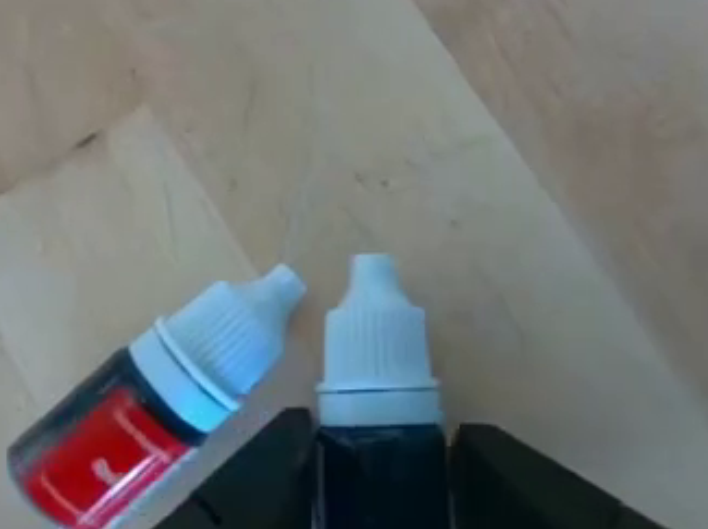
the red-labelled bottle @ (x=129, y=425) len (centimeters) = 5.0
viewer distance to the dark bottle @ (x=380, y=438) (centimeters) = 9.3
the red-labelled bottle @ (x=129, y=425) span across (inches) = 0.6
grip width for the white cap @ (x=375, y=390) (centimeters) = 1.4
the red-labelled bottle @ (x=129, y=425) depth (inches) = 3.7
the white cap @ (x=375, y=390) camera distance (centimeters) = 9.5
